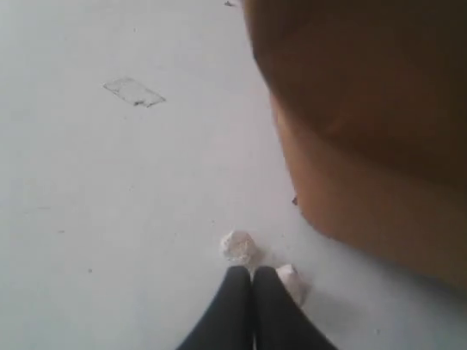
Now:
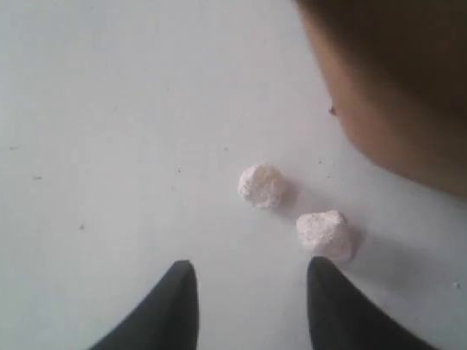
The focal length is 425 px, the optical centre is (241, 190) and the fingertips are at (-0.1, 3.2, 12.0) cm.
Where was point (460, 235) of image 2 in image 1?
[383, 293]
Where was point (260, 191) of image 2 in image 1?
[236, 248]
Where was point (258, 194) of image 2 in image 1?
[234, 250]
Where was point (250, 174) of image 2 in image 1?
[229, 235]
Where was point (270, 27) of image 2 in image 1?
[253, 141]
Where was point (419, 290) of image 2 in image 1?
[351, 330]
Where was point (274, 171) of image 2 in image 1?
[248, 236]
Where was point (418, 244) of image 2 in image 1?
[351, 298]
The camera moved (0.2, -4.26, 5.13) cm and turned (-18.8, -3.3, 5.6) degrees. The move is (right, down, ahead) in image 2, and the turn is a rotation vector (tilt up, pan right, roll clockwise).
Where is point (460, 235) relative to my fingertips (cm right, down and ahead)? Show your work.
Same point in image 1: (383, 293)
Lens distortion: small
Corrected for the turn = (383, 293) rotated by (18.8, 3.3, -5.6) degrees = (410, 137)
Parallax in y = 137 − 235 = -98 px
Pixels from centre = 137 − 190 = -53 px
Depth = (focal length × move down − pixels from centre × move ahead) ÷ parallax = (425 × (-4.26) − (-53) × 5.13) ÷ (-98) = (-1810.5 − (-271.89)) ÷ (-98) = -1538.61 ÷ (-98) = 15.7 cm
Right of the camera = (x − centre x) × depth ÷ focal length = (460 − 241) × 15.7 ÷ 425 = 8.1 cm
Down from the camera = (y − centre y) × depth ÷ focal length = (235 − 190) × 15.7 ÷ 425 = 1.7 cm
From the fingertips = (right, down, depth) − fingertips = (8.1, 1.7, 15.7) − (-0.1, 3.2, 12.0) = (8.2, -1.5, 3.7) cm
Between the fingers? no
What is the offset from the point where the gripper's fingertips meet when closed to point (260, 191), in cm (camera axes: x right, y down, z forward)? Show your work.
Same point in image 1: (236, 248)
Lens distortion: small
Corrected for the turn = (236, 248) rotated by (18.8, 3.3, -5.6) degrees = (260, 106)
Parallax in y = 106 − 191 = -85 px
Pixels from centre = 106 − 190 = -84 px
Depth = (focal length × move down − pixels from centre × move ahead) ÷ parallax = (425 × (-4.26) − (-84) × 5.13) ÷ (-85) = (-1810.5 − (-430.92)) ÷ (-85) = -1379.58 ÷ (-85) = 16.2 cm
Right of the camera = (x − centre x) × depth ÷ focal length = (260 − 241) × 16.2 ÷ 425 = 0.7 cm
Down from the camera = (y − centre y) × depth ÷ focal length = (191 − 190) × 16.2 ÷ 425 = 0.0 cm
From the fingertips = (right, down, depth) − fingertips = (0.7, 0.0, 16.2) − (-0.1, 3.2, 12.0) = (0.8, -3.2, 4.2) cm
Between the fingers? no
